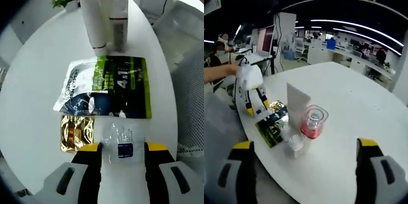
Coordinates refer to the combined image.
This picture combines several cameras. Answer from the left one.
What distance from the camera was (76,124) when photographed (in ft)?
0.46

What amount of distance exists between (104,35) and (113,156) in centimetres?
19.0

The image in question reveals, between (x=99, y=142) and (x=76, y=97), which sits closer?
(x=99, y=142)

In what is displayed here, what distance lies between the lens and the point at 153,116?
0.394ft

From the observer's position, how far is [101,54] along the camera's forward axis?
15.7 cm

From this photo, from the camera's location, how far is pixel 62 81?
175 millimetres

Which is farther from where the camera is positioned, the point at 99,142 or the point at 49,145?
the point at 49,145

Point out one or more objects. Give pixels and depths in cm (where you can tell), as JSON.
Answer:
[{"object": "silver-and-dark sachet", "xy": [79, 92], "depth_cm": 15.4}, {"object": "blue label", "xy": [125, 150], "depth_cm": 11.5}, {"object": "green-and-dark sachet", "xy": [126, 86], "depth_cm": 13.9}, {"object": "gold foil sachet", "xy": [76, 134], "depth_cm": 13.7}, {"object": "white table", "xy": [30, 107]}, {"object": "white tube", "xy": [94, 23]}]

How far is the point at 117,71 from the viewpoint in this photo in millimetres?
150

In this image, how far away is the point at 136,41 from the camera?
0.17 meters

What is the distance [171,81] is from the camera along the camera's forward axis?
129mm

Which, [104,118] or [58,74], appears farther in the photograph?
[58,74]

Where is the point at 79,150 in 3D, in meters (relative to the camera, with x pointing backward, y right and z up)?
(-0.086, -0.027, -0.051)

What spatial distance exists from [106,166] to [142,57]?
0.21 metres

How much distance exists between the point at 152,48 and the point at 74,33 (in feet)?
0.85

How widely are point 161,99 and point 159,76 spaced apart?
0.150 ft

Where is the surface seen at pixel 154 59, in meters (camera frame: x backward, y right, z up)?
(-0.148, 0.103, 0.091)

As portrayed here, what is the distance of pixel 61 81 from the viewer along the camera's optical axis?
176 millimetres
